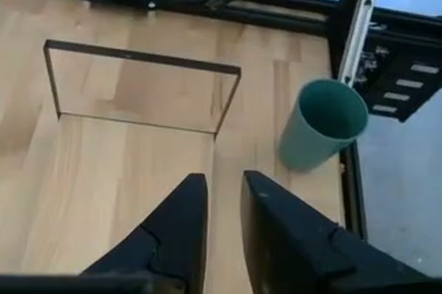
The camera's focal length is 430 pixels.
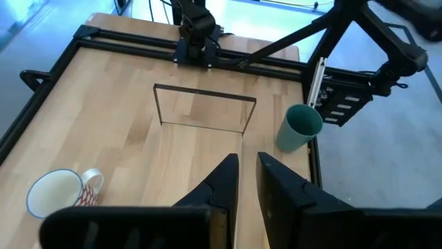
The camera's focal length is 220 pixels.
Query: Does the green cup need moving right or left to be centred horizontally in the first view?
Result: left
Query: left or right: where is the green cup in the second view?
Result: right
